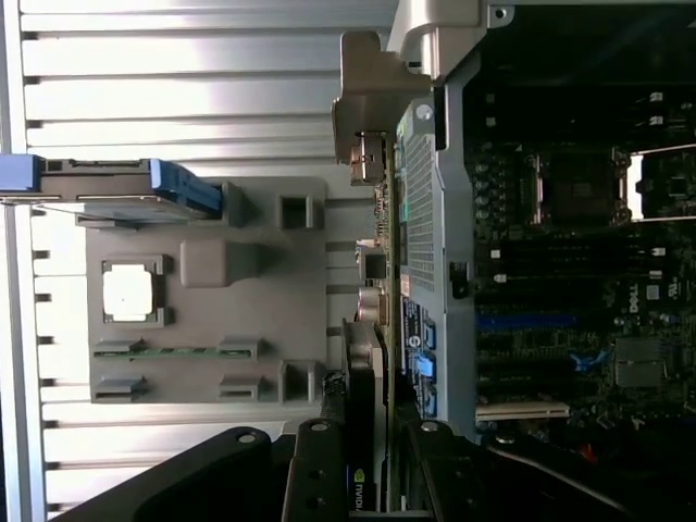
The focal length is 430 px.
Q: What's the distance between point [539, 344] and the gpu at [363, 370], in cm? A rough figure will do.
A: 31 cm
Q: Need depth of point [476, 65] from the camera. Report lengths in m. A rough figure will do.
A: 0.25 m
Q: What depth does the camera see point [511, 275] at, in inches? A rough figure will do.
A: 15 in
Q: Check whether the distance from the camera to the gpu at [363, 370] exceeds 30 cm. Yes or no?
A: no
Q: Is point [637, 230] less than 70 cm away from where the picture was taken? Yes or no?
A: yes
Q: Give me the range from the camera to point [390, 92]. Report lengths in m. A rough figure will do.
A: 0.12 m
